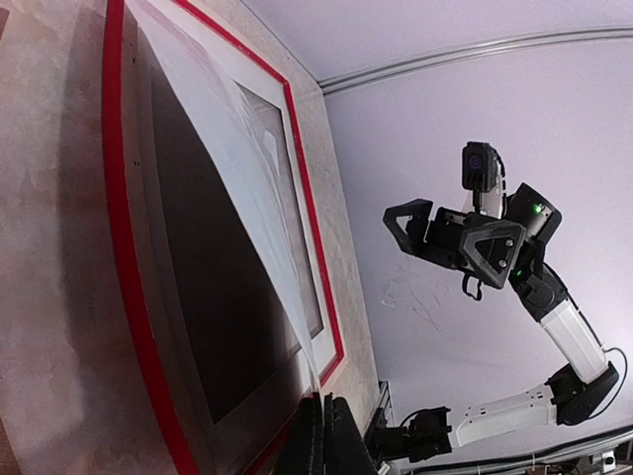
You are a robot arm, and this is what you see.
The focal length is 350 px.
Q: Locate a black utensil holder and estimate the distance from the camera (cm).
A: not in this picture
Q: Would you say the point at <195, 20> is behind the point at <49, 219>, depth-wise, from the camera's view? True or false?
A: true
Q: How far from the camera would you say the point at <156, 110> is in cm?
A: 21.9 centimeters
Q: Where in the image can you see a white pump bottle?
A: not in the image
